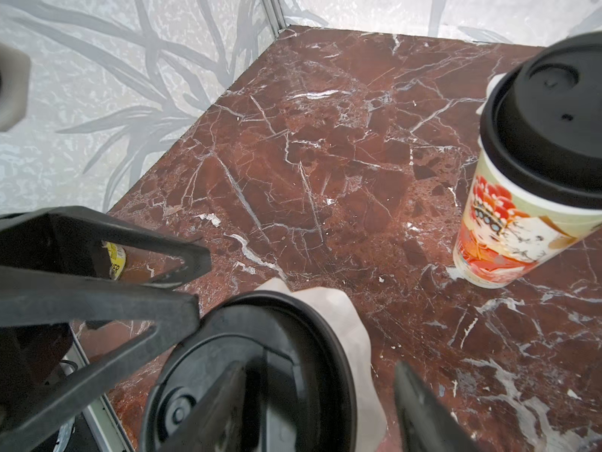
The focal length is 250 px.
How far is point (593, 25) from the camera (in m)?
0.355
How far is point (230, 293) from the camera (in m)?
0.328
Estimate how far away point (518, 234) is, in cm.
15.7
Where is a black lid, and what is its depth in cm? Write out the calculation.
Position in the image: (585, 138)
Edge pixels: (583, 34), (583, 207)
Size in the image = 207 - 34 = 173 px
Actual size ≈ 8.1 cm
Depth = focal length × actual size / size in the image = 250 × 8.1 / 173 = 11.7 cm
